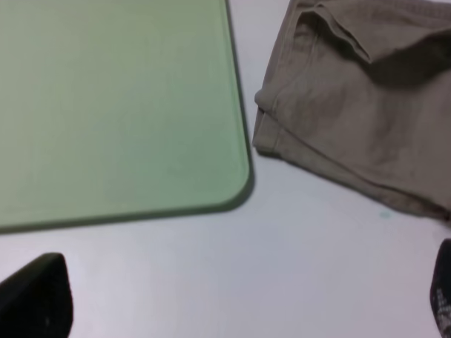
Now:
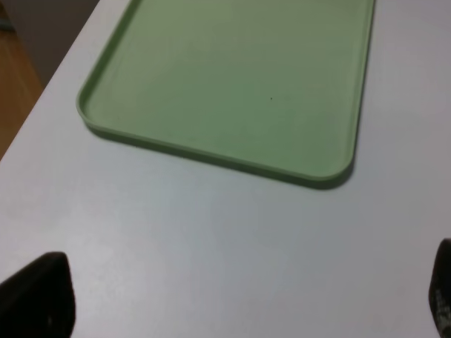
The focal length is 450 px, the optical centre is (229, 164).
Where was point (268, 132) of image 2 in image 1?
[159, 167]
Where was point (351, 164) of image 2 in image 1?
[251, 175]
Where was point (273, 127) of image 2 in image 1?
[162, 160]
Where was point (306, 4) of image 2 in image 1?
[157, 7]
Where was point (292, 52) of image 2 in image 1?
[158, 69]
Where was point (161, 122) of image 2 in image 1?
[40, 196]
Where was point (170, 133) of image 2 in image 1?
[53, 206]
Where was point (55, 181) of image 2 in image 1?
out of view
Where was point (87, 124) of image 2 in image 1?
out of view
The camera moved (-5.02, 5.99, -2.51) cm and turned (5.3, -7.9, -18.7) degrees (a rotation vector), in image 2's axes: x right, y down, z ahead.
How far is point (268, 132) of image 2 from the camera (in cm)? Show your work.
Match in image 1: (159, 167)
Lens distortion: small
With the camera's turn undone = (159, 167) rotated by (-5.3, 7.9, 18.7) degrees = (216, 195)
Parallax in y = 195 - 132 = 63 px
Pixels from centre = 195 - 164 = 31 px
Depth = (focal length * move down - pixels from centre * move ahead) / parallax = (450 * 5.99 - 31 * (-2.51)) / 63 = (2695.5 - (-77.81)) / 63 = 2773.31 / 63 = 44.0 cm
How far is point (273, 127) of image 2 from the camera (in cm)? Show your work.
Match in image 1: (162, 160)
Lens distortion: small
With the camera's turn undone = (162, 160) rotated by (-5.3, 7.9, 18.7) degrees = (221, 190)
Parallax in y = 190 - 127 = 63 px
Pixels from centre = 190 - 164 = 26 px
Depth = (focal length * move down - pixels from centre * move ahead) / parallax = (450 * 5.99 - 26 * (-2.51)) / 63 = (2695.5 - (-65.26)) / 63 = 2760.76 / 63 = 43.8 cm
